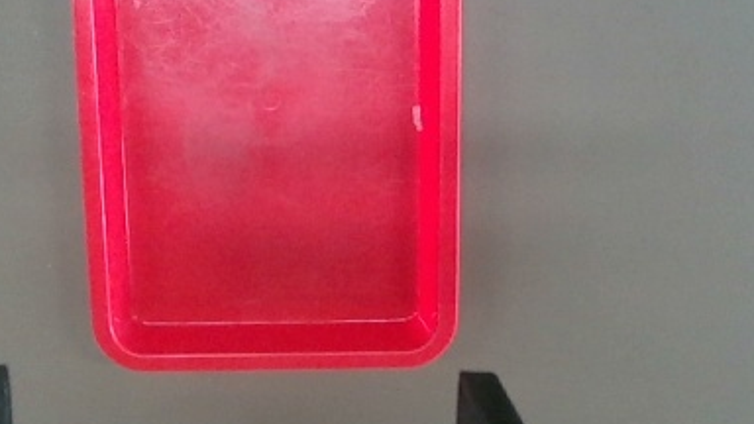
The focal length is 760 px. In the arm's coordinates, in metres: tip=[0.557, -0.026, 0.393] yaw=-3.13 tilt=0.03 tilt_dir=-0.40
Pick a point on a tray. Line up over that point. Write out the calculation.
Tray: at (271, 44)
Going straight down, the gripper lands at: (284, 135)
Error right in the picture ≈ -0.007 m
Error up in the picture ≈ 0.067 m
Picture right, in the arm's axes = (cos(yaw), sin(yaw)) = (cos(-3.13), sin(-3.13)) = (-1.000, -0.012)
Picture up, in the arm's axes = (-sin(yaw), cos(yaw)) = (0.012, -1.000)
Move = error right × picture right + error up × picture up = -0.007 × (-1.000, -0.012) + 0.067 × (0.012, -1.000) = (0.008, -0.067) m
Target = tip + move = (0.557, -0.026) + (0.008, -0.067) = (0.565, -0.093) m
Distance to move = √(0.008² + (-0.067)²) = 0.067 m
Lined up to begin with (within 0.02 m)? 0.067 ≥ 0.02, so no
